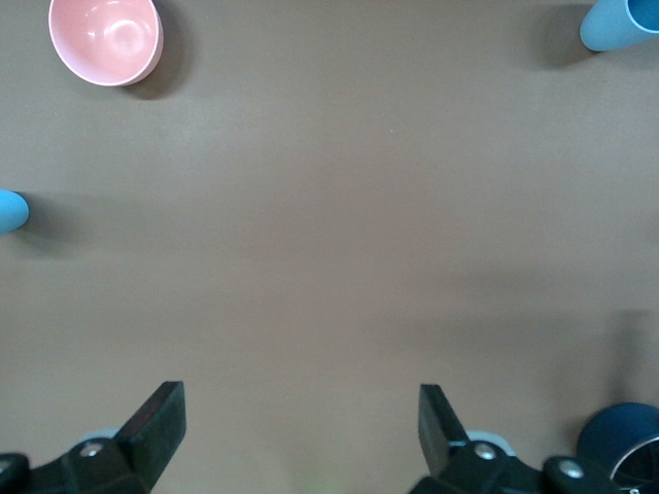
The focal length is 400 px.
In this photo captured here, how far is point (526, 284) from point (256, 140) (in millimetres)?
441

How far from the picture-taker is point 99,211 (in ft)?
1.909

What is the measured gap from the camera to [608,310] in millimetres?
585

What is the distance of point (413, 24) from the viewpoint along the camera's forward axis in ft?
1.708

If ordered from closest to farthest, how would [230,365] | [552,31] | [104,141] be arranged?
[552,31]
[104,141]
[230,365]

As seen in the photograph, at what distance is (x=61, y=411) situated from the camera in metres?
0.648

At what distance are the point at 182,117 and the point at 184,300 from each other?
0.266 meters

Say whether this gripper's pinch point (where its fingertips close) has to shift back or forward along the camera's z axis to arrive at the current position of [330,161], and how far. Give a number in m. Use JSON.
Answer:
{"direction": "forward", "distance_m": 0.393}

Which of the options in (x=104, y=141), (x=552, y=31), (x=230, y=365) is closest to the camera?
(x=552, y=31)

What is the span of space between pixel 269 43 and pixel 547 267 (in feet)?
1.641

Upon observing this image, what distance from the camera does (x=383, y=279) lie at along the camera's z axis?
1.925 ft

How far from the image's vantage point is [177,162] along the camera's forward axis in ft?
1.851

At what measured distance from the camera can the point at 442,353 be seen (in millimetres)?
606

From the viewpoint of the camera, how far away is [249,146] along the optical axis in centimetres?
55.6

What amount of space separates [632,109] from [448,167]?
0.837 feet

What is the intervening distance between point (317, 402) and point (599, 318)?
1.463 feet

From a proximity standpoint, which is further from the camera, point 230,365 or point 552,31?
point 230,365

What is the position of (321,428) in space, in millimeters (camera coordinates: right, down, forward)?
(-17, 289, 638)

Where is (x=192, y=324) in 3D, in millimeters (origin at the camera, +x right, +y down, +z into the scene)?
(-215, 117, 610)

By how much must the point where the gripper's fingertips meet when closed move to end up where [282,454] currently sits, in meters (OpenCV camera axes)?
(-0.070, 0.278, 0.485)

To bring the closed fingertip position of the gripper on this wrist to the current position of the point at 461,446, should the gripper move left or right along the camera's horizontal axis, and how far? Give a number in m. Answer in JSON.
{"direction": "right", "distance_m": 0.047}

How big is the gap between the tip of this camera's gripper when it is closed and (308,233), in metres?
0.422

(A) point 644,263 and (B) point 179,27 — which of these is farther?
(A) point 644,263

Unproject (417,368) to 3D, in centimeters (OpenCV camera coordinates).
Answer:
(13.1, 18.5, 61.2)

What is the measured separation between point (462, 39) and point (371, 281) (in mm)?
351

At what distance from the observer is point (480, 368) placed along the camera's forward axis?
0.609 metres

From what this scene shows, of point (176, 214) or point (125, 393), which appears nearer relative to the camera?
point (176, 214)
